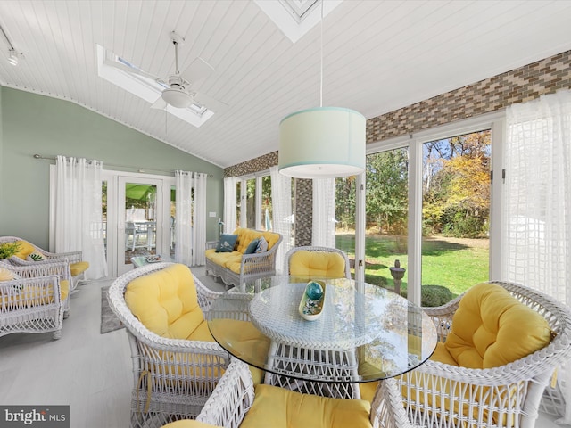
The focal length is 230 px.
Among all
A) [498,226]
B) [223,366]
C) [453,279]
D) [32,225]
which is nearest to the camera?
[223,366]

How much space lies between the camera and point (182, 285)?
1.64 m

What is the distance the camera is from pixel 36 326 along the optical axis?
2168 mm

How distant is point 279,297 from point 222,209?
470 centimetres

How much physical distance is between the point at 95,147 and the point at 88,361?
156 inches

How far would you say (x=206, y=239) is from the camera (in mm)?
5777

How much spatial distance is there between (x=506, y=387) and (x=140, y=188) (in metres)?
5.79

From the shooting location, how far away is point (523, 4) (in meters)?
1.37

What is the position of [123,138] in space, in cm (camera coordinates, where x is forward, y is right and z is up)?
(462, -329, 153)

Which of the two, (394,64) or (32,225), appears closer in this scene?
(394,64)

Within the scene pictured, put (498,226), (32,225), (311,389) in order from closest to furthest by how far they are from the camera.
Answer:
(311,389) → (498,226) → (32,225)

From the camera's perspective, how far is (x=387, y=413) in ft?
2.84

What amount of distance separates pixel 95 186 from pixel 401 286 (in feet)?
17.4

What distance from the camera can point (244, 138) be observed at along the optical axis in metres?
4.09

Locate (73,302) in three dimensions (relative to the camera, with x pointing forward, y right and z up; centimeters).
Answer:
(328, -305, -128)

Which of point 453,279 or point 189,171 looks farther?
point 189,171

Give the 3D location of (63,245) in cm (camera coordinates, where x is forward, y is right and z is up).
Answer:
(398, -388, -55)

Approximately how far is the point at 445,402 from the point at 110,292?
1712mm

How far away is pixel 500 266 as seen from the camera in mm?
1830

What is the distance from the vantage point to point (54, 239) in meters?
3.96

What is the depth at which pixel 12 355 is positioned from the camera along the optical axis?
6.73 feet

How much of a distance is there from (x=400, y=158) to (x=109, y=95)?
4.46 metres

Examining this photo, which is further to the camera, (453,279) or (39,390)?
(453,279)
